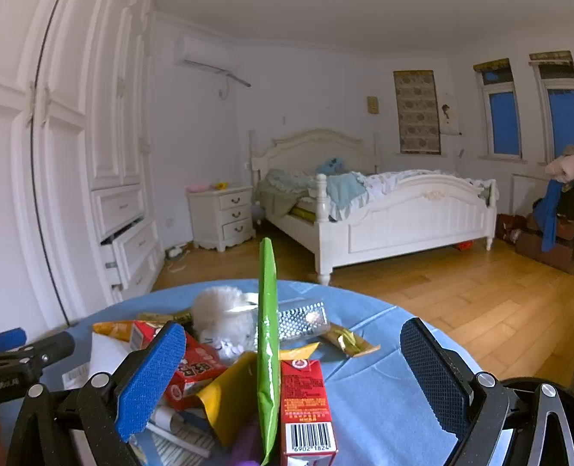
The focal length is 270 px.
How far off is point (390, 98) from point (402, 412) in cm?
440.7

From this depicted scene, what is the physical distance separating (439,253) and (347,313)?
7.228 ft

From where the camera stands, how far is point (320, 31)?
2.98m

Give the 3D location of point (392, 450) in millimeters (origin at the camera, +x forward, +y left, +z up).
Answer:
(132, -77, -155)

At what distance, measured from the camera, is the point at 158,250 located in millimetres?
2034

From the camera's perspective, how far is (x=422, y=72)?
3243 millimetres

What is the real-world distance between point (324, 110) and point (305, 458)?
390.6cm

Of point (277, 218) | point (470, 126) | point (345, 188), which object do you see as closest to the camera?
point (345, 188)

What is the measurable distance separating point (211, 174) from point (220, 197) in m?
0.57

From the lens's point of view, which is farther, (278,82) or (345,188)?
(278,82)

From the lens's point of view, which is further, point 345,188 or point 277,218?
point 277,218

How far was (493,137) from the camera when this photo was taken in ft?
8.79

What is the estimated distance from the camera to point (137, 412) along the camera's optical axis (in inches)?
2.37

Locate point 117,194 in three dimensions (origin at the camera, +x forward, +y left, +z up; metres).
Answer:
(1.236, 0.922, 0.228)

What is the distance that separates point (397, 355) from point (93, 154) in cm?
128.5

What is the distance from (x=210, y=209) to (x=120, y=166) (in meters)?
1.25

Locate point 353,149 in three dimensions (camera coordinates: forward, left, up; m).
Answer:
(3.678, -0.968, 1.223)

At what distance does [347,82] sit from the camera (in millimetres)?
3492

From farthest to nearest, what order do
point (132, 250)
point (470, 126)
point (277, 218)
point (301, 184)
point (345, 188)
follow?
1. point (470, 126)
2. point (277, 218)
3. point (301, 184)
4. point (345, 188)
5. point (132, 250)

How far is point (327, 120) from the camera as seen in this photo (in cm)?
352.7

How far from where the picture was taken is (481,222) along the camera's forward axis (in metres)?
2.02

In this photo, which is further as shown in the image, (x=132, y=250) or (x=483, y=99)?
(x=483, y=99)

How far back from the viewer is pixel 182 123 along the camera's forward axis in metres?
2.51
